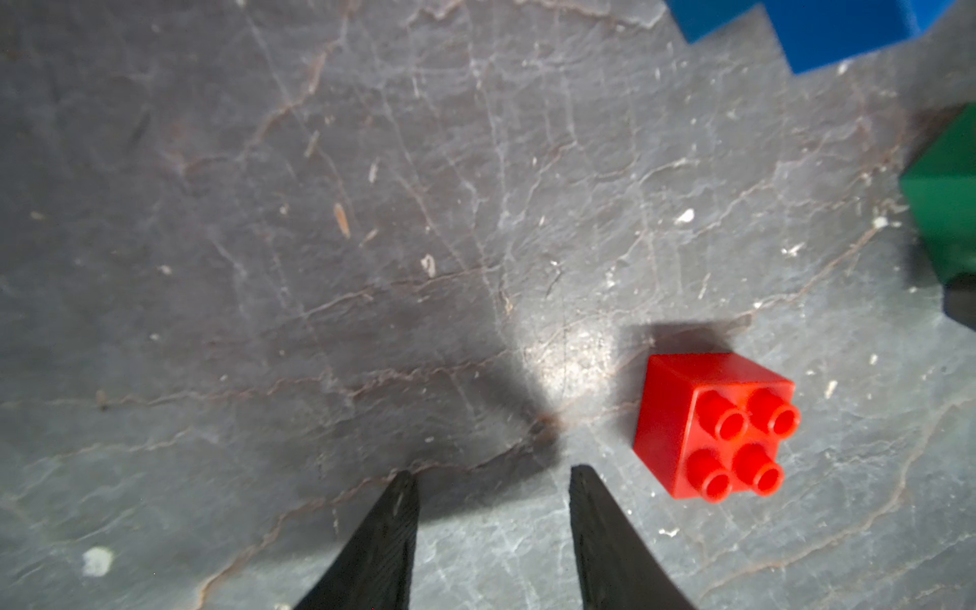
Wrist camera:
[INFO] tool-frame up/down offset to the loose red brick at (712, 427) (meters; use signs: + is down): -0.02
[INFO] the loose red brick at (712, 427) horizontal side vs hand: right
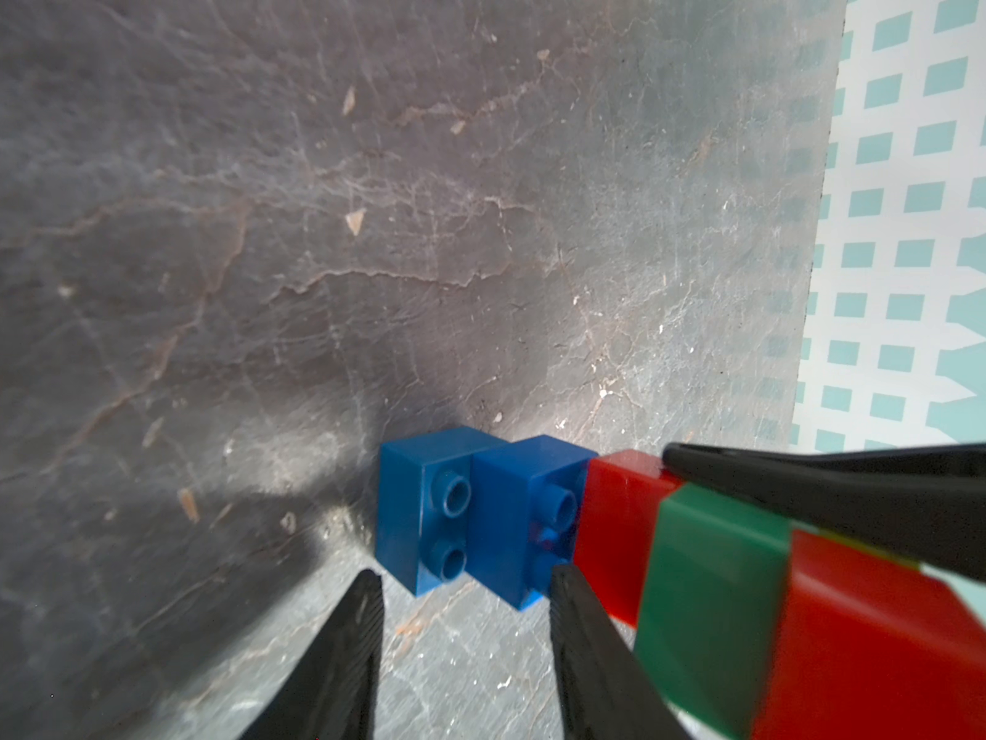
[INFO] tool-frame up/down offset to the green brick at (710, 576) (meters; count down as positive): -0.02
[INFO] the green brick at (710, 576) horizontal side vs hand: right
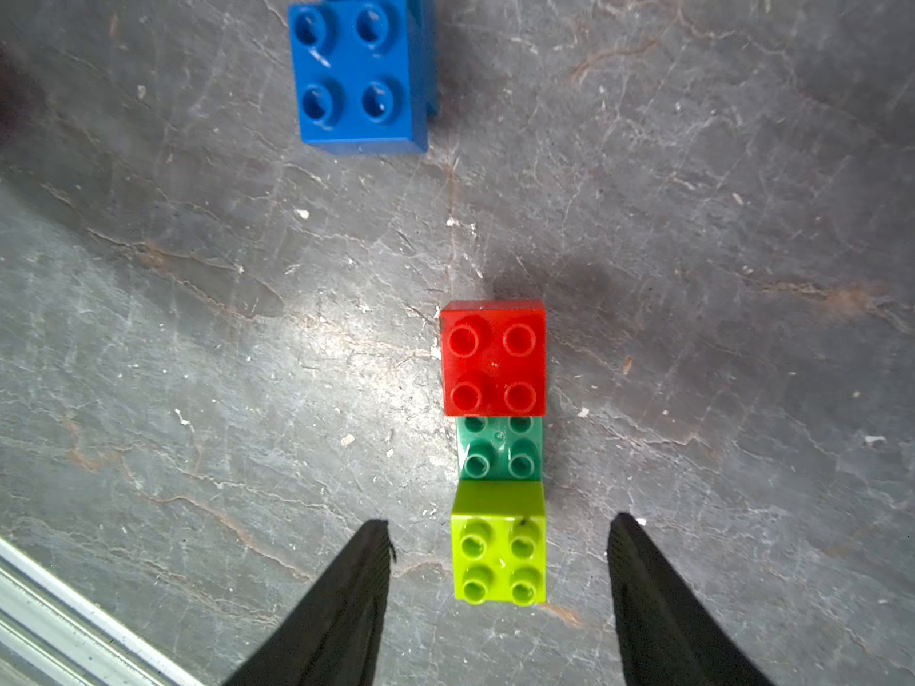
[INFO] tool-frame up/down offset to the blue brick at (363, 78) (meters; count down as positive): -0.10
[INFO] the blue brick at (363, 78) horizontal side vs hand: left
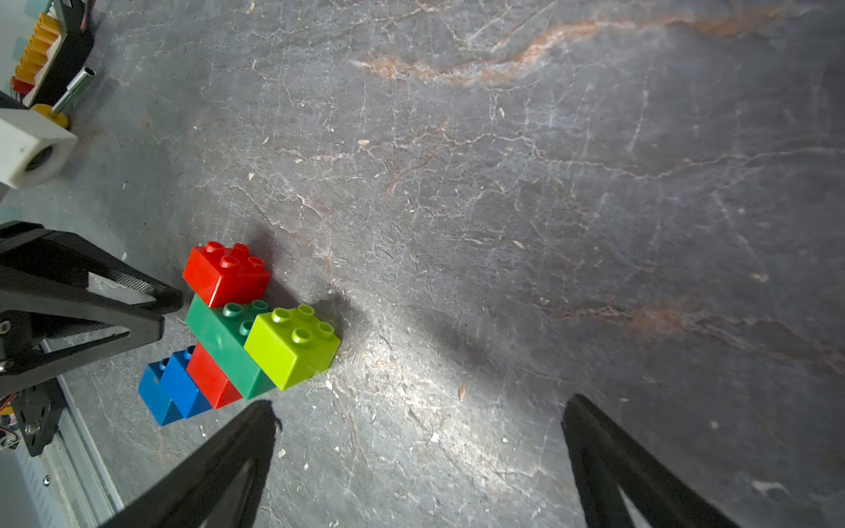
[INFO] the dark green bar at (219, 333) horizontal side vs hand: left
